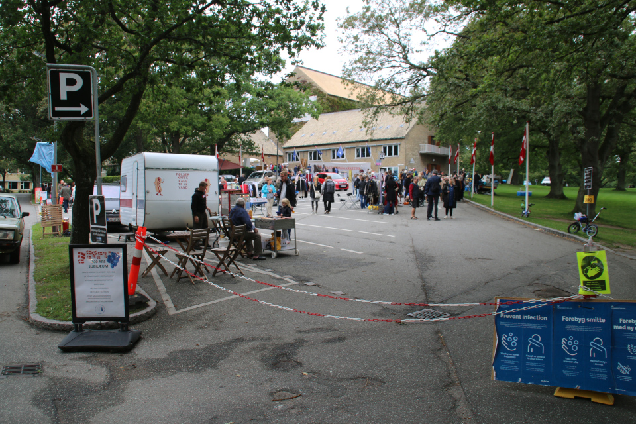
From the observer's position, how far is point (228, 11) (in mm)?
10227

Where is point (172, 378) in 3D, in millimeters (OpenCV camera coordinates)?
(-1451, 1663, 4484)

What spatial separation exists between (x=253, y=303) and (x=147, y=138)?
3585cm

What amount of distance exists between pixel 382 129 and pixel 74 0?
52.5m

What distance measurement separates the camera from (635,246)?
42.4 ft

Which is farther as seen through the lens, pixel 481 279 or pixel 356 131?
pixel 356 131

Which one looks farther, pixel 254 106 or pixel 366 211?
pixel 254 106

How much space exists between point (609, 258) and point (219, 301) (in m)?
9.23

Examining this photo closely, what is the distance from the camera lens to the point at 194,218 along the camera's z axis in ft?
39.2

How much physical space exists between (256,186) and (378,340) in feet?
83.4

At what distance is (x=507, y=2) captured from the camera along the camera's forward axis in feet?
35.1

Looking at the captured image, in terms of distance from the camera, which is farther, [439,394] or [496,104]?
[496,104]

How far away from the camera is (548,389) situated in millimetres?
4203

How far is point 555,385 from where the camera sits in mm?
3998

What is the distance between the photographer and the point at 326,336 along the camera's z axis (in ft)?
18.6

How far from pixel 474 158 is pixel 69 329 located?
972 inches

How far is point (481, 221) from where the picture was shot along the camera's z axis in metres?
18.9

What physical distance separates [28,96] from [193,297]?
8164 millimetres

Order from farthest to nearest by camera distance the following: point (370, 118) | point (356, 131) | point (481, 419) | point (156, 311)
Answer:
point (356, 131) > point (370, 118) > point (156, 311) > point (481, 419)

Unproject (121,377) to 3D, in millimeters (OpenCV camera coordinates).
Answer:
(-1979, 1666, 4527)

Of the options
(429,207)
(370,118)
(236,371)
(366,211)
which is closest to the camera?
(236,371)

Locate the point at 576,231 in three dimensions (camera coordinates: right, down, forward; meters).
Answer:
(8.41, 0.64, 14.61)

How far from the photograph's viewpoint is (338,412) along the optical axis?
3744 mm
